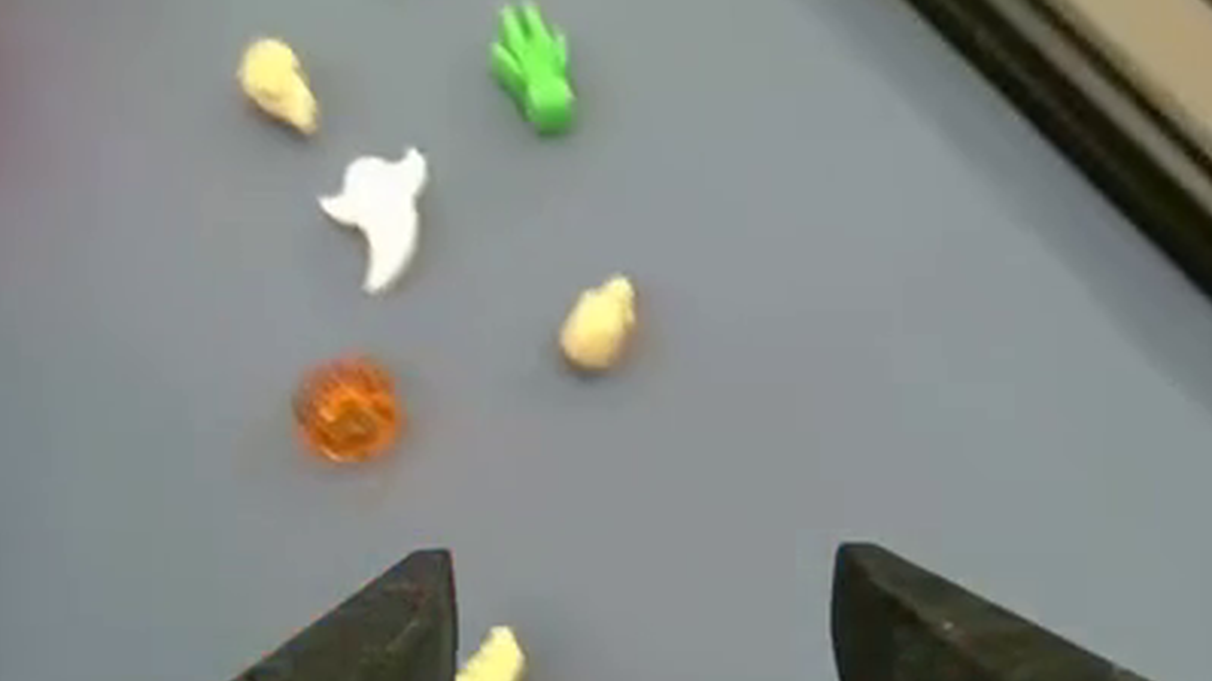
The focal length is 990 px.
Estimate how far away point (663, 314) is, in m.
0.242
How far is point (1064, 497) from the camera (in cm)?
23.3
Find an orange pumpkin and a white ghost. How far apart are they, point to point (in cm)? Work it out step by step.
Orange pumpkin: pixel (350, 405), depth ≈ 21.8 cm
White ghost: pixel (378, 211), depth ≈ 23.9 cm
Offset in the image plane ≈ 4.8 cm
Depth offset = 23.9 - 21.8 = 2.1 cm
Total distance = √(offset in the image plane² + depth offset²) = √(4.8² + 2.1²) = 5.2 cm
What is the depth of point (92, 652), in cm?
20.7
